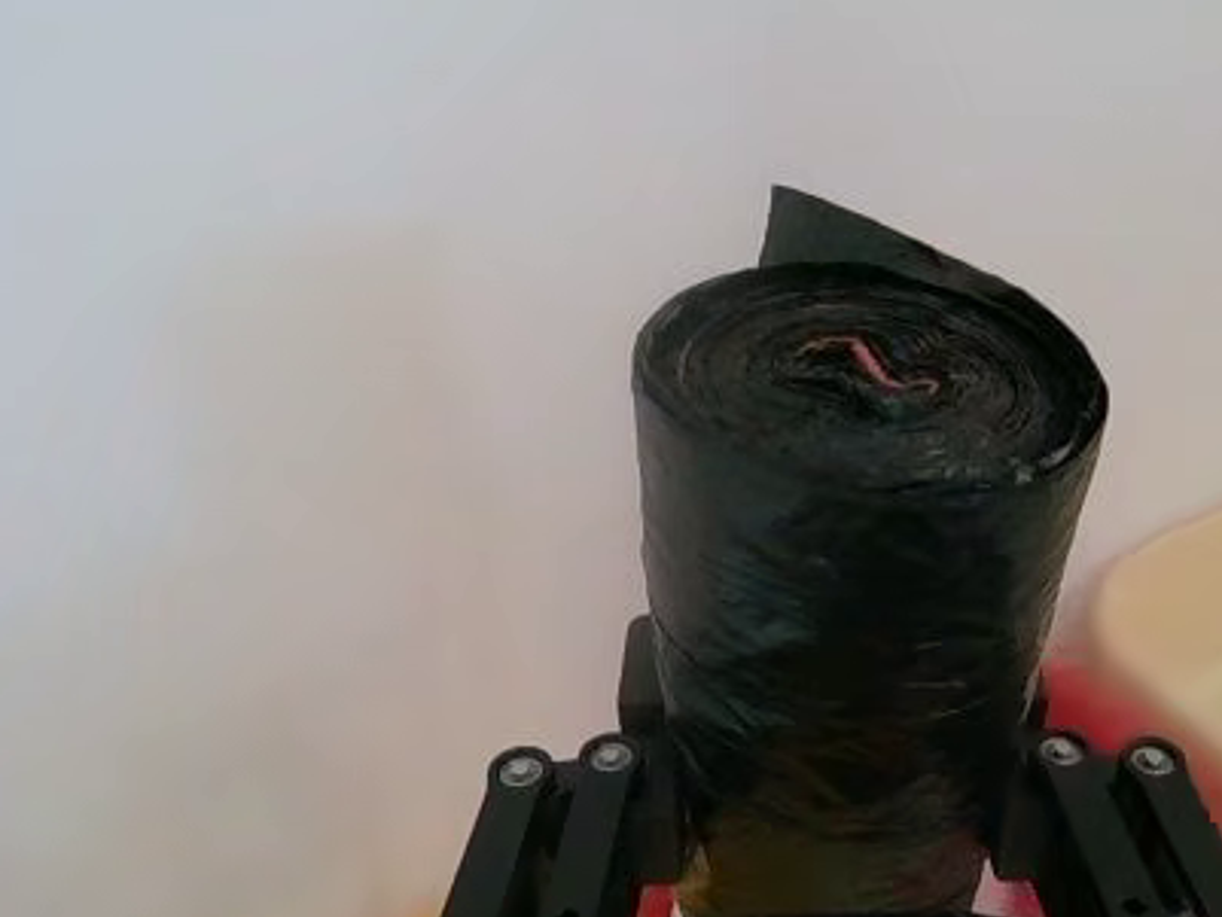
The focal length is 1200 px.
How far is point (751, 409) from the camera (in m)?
0.13
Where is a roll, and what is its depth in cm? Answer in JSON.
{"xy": [873, 424], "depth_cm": 12.6}
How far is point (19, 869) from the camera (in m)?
0.28
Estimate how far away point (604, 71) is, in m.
0.29
